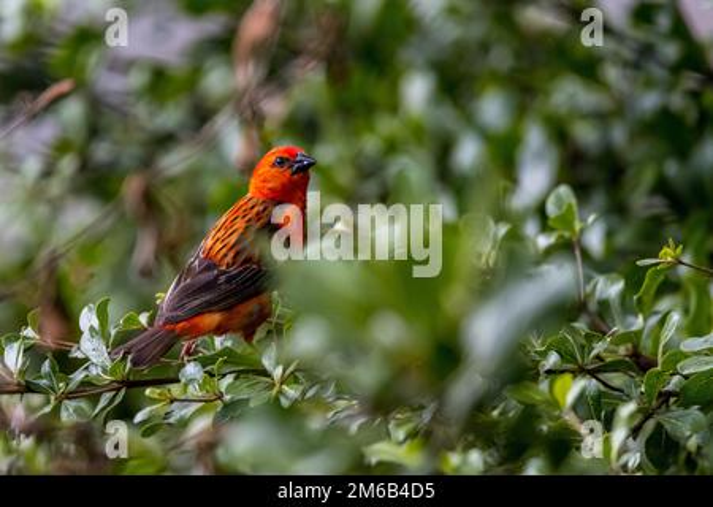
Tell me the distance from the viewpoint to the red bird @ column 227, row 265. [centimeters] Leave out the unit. 93.5
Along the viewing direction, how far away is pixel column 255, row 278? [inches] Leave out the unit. 35.7
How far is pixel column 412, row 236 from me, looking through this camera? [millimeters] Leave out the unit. 806
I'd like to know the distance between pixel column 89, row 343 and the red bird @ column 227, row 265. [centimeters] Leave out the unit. 7.2
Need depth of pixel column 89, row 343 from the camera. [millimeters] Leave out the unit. 940
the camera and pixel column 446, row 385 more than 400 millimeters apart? Yes
